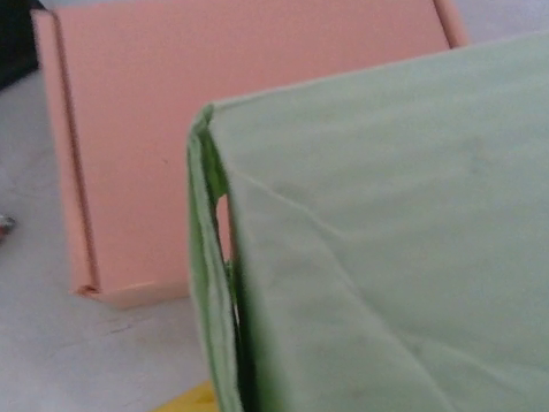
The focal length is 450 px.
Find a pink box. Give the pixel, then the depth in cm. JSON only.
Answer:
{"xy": [161, 84], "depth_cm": 15.5}

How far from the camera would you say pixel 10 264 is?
17.0cm

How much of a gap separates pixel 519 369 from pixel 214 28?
145 mm

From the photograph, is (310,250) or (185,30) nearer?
(310,250)

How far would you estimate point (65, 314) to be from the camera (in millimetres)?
167

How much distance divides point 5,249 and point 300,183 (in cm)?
14.5

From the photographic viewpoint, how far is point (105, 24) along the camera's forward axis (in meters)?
0.159

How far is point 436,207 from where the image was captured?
7.8 centimetres

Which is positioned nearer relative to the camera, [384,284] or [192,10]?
[384,284]

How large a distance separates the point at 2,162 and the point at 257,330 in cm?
16.3

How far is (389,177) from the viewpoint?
0.081m

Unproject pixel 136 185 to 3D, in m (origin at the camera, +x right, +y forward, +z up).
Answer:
(-0.044, 0.143, 0.006)

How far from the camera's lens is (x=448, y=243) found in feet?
0.242

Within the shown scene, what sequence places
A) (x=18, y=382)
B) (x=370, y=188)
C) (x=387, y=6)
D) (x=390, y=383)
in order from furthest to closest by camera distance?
1. (x=387, y=6)
2. (x=18, y=382)
3. (x=370, y=188)
4. (x=390, y=383)

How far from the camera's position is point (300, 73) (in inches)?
6.44

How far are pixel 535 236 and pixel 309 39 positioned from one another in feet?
0.384

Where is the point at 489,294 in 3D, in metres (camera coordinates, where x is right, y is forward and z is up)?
(0.033, 0.068, -0.013)

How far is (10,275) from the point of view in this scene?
0.553ft
